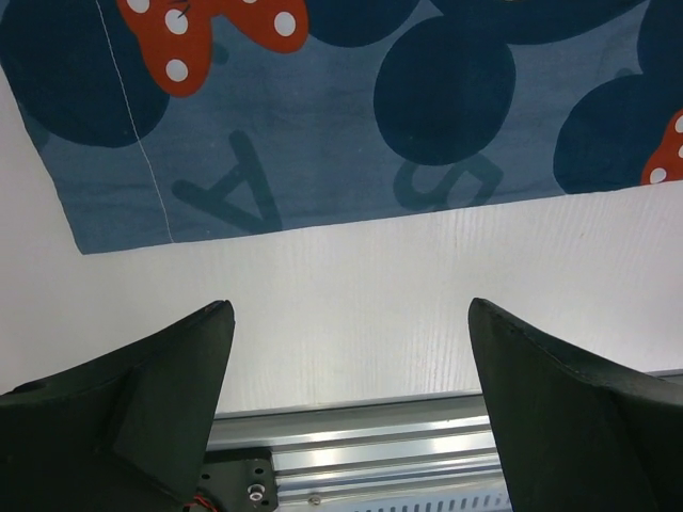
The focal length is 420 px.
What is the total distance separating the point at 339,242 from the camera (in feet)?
0.801

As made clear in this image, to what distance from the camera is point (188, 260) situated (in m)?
0.240

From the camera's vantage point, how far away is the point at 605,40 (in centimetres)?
20.4

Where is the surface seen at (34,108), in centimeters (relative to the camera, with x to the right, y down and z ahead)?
(-14.6, -6.9, 19.2)

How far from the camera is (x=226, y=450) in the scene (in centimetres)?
31.7

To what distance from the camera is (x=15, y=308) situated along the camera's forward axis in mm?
243

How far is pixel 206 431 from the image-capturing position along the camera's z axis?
12.3 cm

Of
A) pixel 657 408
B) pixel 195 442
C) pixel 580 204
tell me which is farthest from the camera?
pixel 580 204

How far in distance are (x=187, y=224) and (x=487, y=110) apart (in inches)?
6.74

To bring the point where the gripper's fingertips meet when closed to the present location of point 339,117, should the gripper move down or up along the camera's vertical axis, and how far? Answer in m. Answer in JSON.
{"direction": "up", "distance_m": 0.089}

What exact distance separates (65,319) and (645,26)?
1.164ft

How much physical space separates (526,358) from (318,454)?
0.274m

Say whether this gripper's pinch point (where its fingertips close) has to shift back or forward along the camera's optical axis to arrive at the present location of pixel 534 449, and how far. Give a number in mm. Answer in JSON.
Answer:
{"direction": "back", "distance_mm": 53}

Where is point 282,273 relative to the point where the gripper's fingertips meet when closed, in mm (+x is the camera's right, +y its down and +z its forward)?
(-40, -9, 101)

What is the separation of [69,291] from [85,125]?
0.101 m

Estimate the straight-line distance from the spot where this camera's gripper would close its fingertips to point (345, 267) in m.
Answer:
0.104

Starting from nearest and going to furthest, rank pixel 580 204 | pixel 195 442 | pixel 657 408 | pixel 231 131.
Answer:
pixel 657 408 → pixel 195 442 → pixel 231 131 → pixel 580 204

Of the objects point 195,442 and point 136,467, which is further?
point 195,442

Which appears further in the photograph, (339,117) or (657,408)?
(339,117)

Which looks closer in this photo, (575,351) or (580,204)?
(575,351)

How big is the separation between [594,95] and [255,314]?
0.228 metres

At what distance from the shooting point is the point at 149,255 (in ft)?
0.772

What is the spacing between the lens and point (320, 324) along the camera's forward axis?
0.272 meters

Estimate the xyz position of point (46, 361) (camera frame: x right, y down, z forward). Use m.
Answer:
(-0.192, 0.067, 0.263)

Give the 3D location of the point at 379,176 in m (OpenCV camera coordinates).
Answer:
(0.018, -0.044, 0.227)

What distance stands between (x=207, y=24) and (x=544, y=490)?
21.0 cm

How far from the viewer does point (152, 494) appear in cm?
9.1
